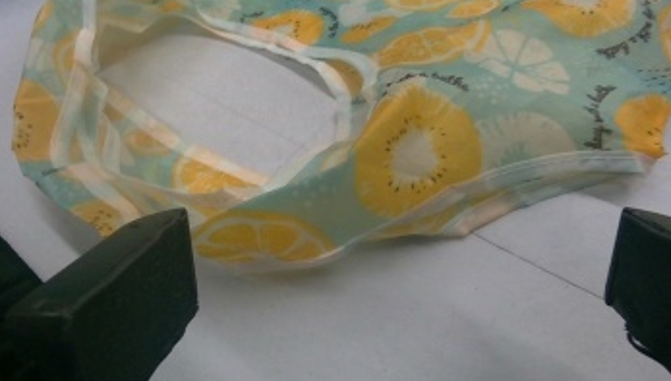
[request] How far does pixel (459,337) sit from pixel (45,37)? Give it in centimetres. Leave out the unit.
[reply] 22.4
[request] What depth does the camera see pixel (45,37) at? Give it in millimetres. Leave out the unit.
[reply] 205
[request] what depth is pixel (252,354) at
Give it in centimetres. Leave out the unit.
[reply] 14.3
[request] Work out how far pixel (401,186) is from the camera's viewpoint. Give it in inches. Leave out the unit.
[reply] 5.2
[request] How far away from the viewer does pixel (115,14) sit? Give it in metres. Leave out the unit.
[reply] 0.249
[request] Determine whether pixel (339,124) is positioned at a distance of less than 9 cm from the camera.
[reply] no
